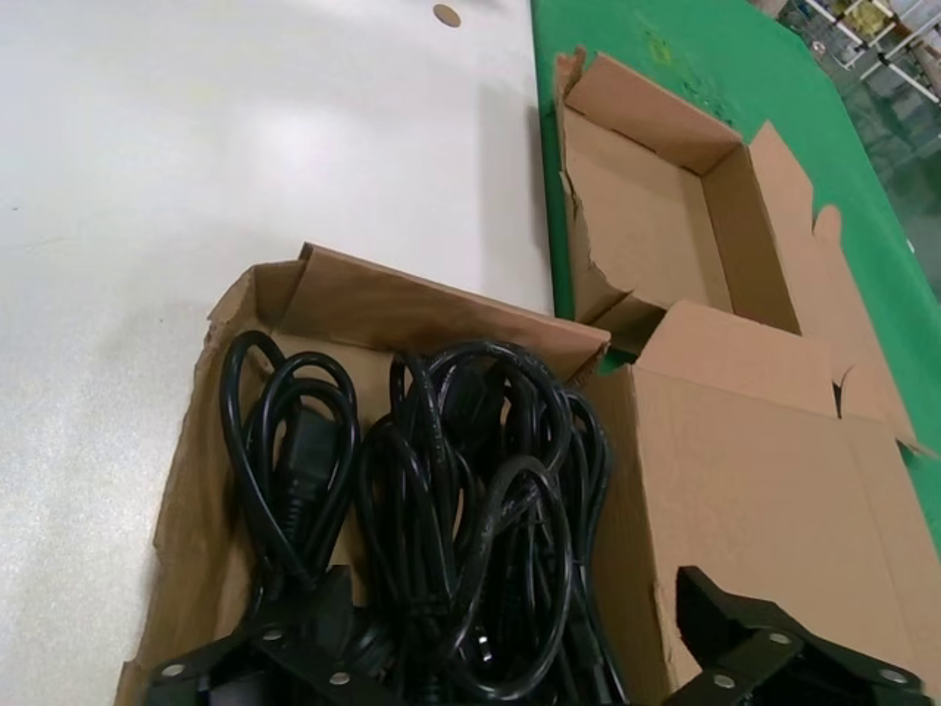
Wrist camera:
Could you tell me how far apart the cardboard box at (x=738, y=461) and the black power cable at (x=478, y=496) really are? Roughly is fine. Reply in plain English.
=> They're about 17 centimetres apart.
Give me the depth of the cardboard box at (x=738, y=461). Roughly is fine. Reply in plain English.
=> 34 centimetres from the camera.
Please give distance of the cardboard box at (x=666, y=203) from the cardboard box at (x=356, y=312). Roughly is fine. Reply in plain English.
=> That's roughly 35 centimetres.
